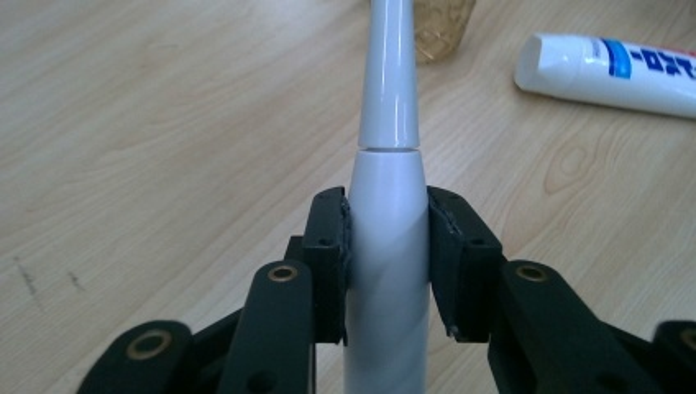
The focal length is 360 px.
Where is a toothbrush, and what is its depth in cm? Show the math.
Position in the image: (388, 299)
Edge pixels: (348, 196), (425, 197)
Apparent size = sqrt((425 - 348)**2 + (197 - 196)**2) = 77 px
True size ~ 2.0 cm
Depth = focal length * true size / apparent size = 360 * 2.0 / 77 = 9.4 cm
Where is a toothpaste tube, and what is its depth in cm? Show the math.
Position in the image: (608, 71)
Edge pixels: (603, 104), (613, 40)
Apparent size = sqrt((613 - 603)**2 + (104 - 40)**2) = 65 px
True size ~ 4.1 cm
Depth = focal length * true size / apparent size = 360 * 4.1 / 65 = 22.7 cm
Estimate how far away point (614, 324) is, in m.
0.192
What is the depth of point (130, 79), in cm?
26.9
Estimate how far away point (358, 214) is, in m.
0.091
